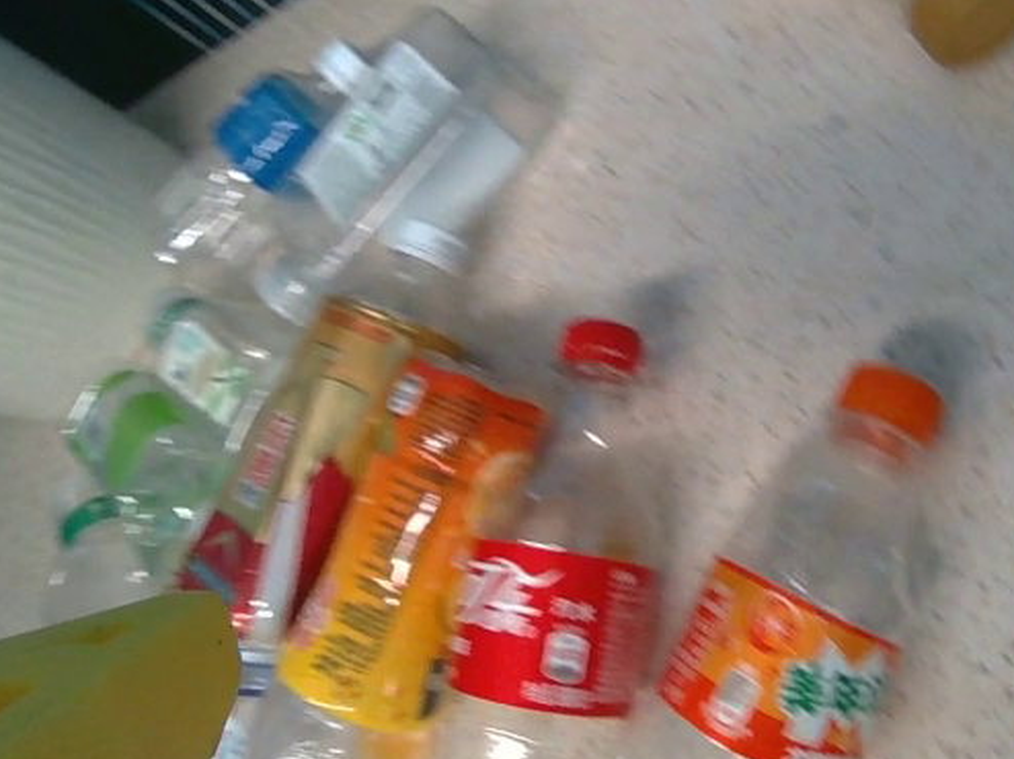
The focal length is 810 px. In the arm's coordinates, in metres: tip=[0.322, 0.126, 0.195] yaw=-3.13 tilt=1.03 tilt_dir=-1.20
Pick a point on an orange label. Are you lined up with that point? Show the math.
Orange label: pixel (811, 624)
Where the gripper would land if lowered straight down: (939, 693)
Gap right in the picture ≈ -0.018 m
Gap up in the picture ≈ 0.014 m
Picture right, in the arm's axes = (cos(yaw), sin(yaw)) = (cos(-3.13), sin(-3.13)) = (-1.000, -0.012)
Picture up, in the arm's axes = (-sin(yaw), cos(yaw)) = (0.012, -1.000)
Move = gap right × picture right + gap up × picture up = -0.018 × (-1.000, -0.012) + 0.014 × (0.012, -1.000) = (0.018, -0.014) m
New position = tip + move = (0.322, 0.126) + (0.018, -0.014) = (0.340, 0.112) m
Length of the move = √(0.018² + (-0.014)²) = 0.023 m
Lined up (within 0.02 m)? 0.023 ≥ 0.02, so no
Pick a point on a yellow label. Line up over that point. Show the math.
Yellow label: pixel (401, 542)
Where the gripper would land if lowered straight down: (939, 693)
Gap right in the picture ≈ -0.157 m
Gap up in the picture ≈ 0.051 m
Picture right, in the arm's axes = (cos(yaw), sin(yaw)) = (cos(-3.13), sin(-3.13)) = (-1.000, -0.012)
Picture up, in the arm's axes = (-sin(yaw), cos(yaw)) = (0.012, -1.000)
Move = gap right × picture right + gap up × picture up = -0.157 × (-1.000, -0.012) + 0.051 × (0.012, -1.000) = (0.158, -0.049) m
New position = tip + move = (0.322, 0.126) + (0.158, -0.049) = (0.480, 0.077) m
Length of the move = √(0.158² + (-0.049)²) = 0.165 m
Lined up to begin with (within 0.02 m)? 0.165 ≥ 0.02, so no
